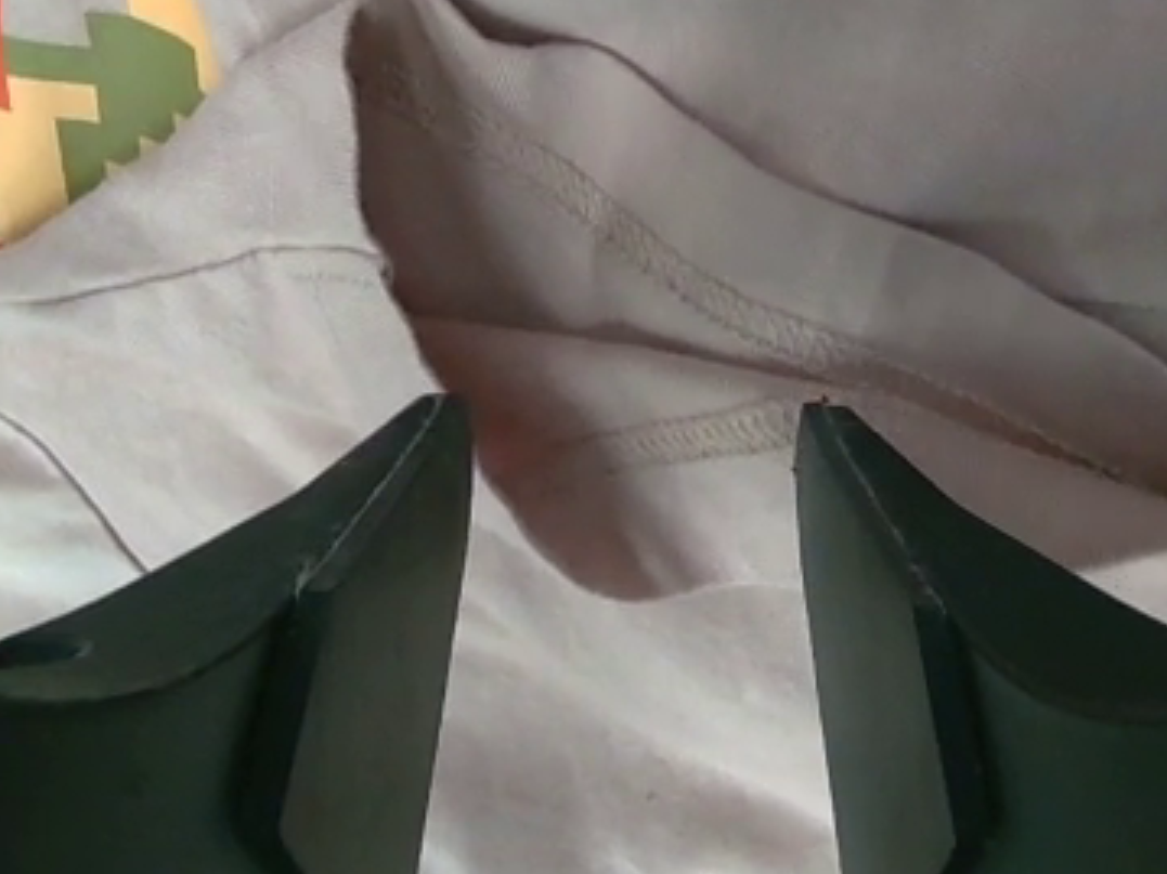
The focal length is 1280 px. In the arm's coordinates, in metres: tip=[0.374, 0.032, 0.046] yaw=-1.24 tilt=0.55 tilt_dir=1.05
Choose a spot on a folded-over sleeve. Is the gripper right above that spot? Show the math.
Folded-over sleeve: at (713, 342)
Going straight down, the gripper lands at: (694, 339)
Offset right in the picture ≈ 0.002 m
Offset up in the picture ≈ 0.000 m
Picture right, in the arm's axes = (cos(yaw), sin(yaw)) = (cos(-1.24), sin(-1.24)) = (0.325, -0.946)
Picture up, in the arm's axes = (-sin(yaw), cos(yaw)) = (0.946, 0.325)
Move = offset right × picture right + offset up × picture up = 0.002 × (0.325, -0.946) + 0.000 × (0.946, 0.325) = (0.001, -0.002) m
New position = tip + move = (0.374, 0.032) + (0.001, -0.002) = (0.375, 0.030) m
Length of the move = √(0.001² + (-0.002)²) = 0.002 m
Lined up (within 0.02 m)? 0.002 < 0.02, so yes
